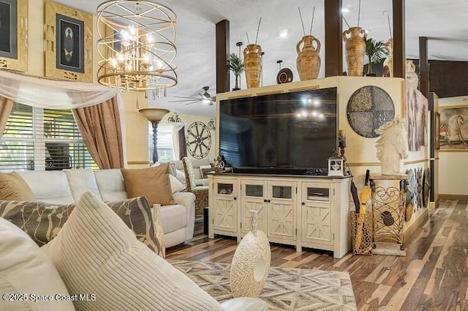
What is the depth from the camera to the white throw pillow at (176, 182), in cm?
449.2
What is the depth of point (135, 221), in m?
0.99
